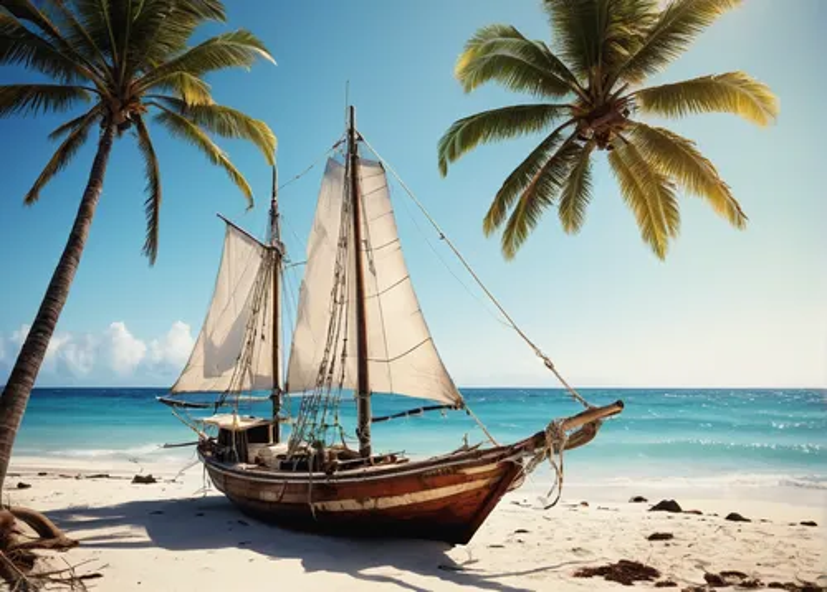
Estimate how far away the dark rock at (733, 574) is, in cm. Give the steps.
Edges: (719, 572), (748, 576)
Physical size ≈ 44.9 cm
Size in the image = sqrt((748 - 719)^2 + (576 - 572)^2) = 29 px
Focal length ≈ 480 px
Depth = focal length * physical size / size in the image = 480 * 44.9 / 29 = 743.2 cm
